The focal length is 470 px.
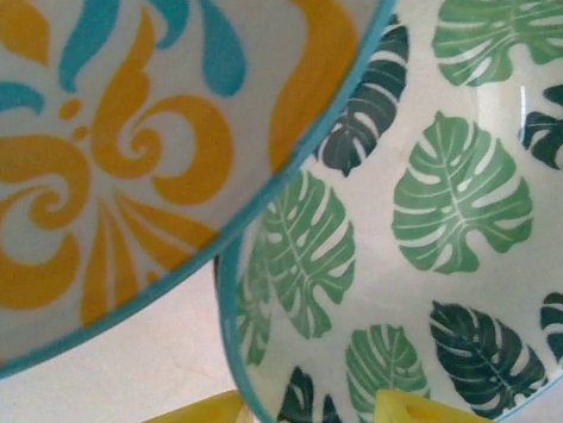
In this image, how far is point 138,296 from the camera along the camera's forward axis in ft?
0.171

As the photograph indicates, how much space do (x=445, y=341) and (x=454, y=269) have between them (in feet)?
0.072

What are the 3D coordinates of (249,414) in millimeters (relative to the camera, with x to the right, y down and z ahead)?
(-6, 39, 87)

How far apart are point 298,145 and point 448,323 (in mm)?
101

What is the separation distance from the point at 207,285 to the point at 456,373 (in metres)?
0.076

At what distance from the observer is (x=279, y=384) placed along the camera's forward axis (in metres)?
0.091

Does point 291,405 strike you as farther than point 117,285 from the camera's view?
Yes

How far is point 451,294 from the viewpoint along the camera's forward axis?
0.137 m

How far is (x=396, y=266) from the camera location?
139 millimetres

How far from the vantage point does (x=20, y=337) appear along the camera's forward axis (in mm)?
50

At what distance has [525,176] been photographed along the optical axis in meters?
0.130

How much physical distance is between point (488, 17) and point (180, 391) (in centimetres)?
13.9

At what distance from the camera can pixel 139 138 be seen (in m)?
0.060

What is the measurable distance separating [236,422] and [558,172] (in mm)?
107

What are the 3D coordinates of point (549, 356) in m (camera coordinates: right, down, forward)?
(0.074, 0.040, 0.122)

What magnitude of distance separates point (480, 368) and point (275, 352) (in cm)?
6.5

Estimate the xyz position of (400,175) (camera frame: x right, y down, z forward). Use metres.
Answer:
(0.034, -0.010, 0.134)

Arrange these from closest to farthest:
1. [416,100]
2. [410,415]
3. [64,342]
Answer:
[64,342] < [410,415] < [416,100]

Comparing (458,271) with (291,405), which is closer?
(291,405)

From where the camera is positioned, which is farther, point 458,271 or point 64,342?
point 458,271

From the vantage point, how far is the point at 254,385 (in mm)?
82

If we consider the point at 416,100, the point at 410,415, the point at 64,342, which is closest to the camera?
the point at 64,342

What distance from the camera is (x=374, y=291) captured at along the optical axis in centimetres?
13.6
